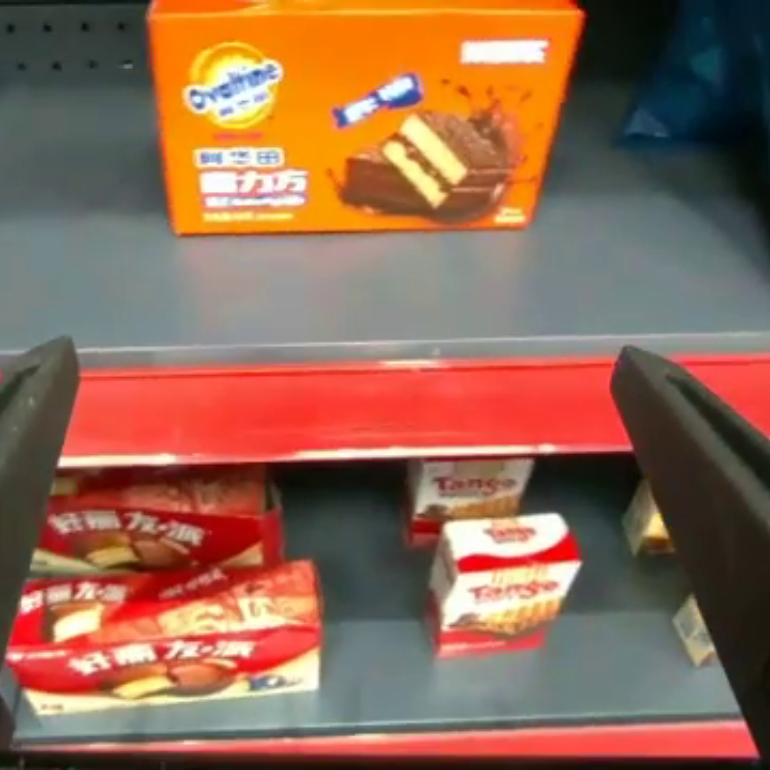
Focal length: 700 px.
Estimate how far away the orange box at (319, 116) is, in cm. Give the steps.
Real size ≈ 17.5 cm
Edges: (161, 116), (557, 116)
Apparent size = 557 - 161 = 396 px
Depth = focal length * real size / apparent size = 700 * 17.5 / 396 = 30.9 cm
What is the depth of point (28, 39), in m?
0.50
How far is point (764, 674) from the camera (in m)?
0.08
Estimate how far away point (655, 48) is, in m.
0.51
